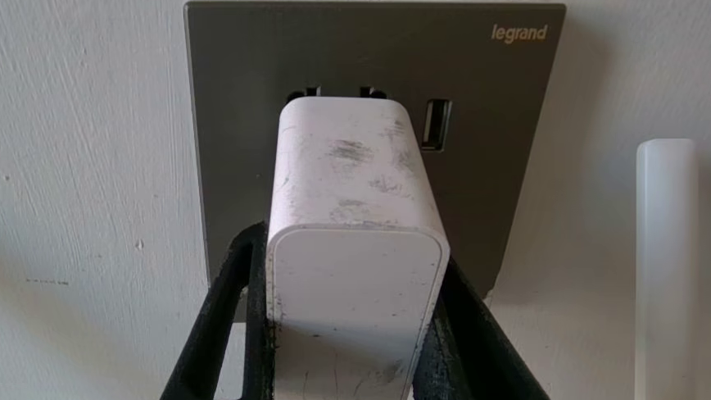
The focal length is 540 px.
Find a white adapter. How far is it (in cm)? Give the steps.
Position in the image: (356, 236)
Opposite edges: (266, 258), (446, 265)
Span in the image = sqrt((446 - 266)^2 + (265 - 258)^2) = 180 px
Actual span: about 3.1 cm
Distance = focal length * actual span / span in the image = 540 * 3.1 / 180 = 9.3 cm
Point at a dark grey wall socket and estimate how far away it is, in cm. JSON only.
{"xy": [455, 58], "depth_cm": 12.8}
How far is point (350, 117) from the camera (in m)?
0.117
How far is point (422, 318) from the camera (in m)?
0.101
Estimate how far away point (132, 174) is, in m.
0.149
